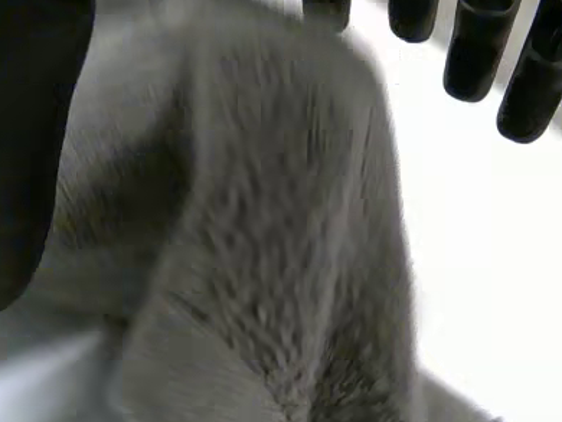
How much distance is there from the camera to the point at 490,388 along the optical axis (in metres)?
0.350

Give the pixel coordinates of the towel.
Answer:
[280,261]

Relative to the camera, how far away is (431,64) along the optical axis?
0.557 m

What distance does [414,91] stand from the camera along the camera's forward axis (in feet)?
1.652

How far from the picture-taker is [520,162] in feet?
1.658

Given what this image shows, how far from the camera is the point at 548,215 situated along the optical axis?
0.476 m
